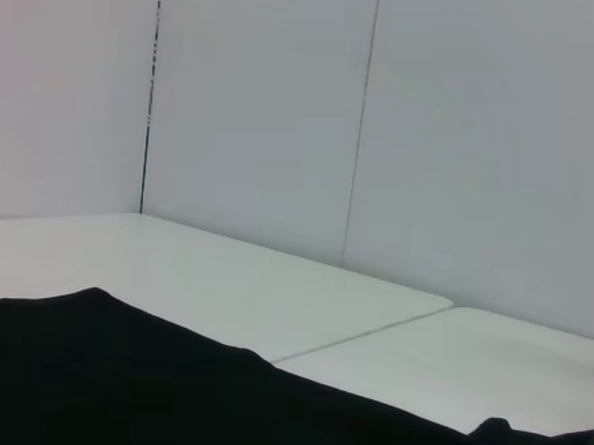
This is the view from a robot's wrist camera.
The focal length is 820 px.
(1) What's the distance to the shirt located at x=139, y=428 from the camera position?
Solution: 52.4 centimetres
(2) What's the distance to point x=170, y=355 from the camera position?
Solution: 66.1 centimetres
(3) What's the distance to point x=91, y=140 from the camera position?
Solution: 121.0 centimetres
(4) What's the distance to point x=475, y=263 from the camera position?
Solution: 100.1 centimetres
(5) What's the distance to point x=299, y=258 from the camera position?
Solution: 112.5 centimetres
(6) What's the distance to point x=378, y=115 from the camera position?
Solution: 106.8 centimetres
